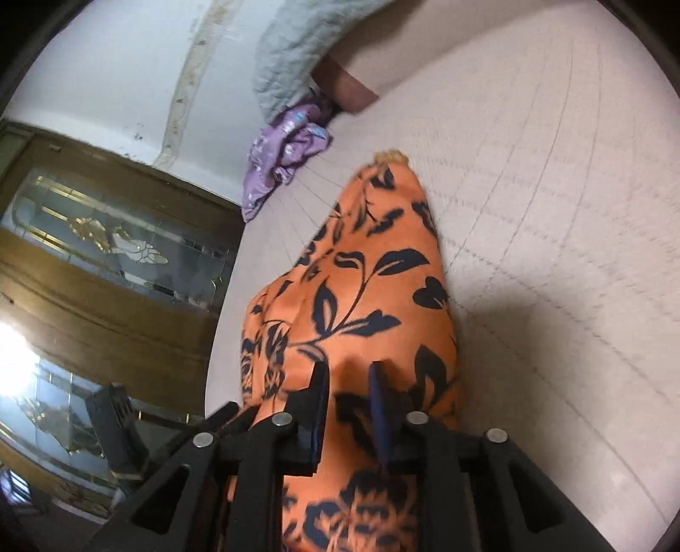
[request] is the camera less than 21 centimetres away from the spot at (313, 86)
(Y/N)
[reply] N
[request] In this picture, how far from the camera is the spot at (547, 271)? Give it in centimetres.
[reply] 11.2
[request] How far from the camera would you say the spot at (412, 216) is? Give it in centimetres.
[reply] 15.8
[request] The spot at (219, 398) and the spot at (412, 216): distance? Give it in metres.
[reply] 0.508
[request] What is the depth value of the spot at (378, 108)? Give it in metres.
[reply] 0.385
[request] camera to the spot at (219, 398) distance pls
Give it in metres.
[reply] 0.469
